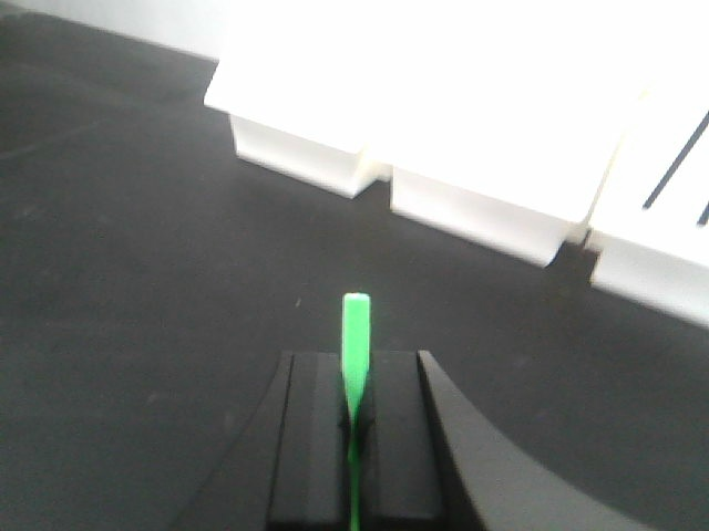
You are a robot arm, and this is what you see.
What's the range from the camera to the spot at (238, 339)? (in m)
0.31 m
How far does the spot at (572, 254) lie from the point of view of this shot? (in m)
0.40 m
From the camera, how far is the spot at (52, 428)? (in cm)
26 cm
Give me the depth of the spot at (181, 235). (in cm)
39 cm
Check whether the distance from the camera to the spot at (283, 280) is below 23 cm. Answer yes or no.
no
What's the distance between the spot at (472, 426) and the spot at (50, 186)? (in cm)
44 cm
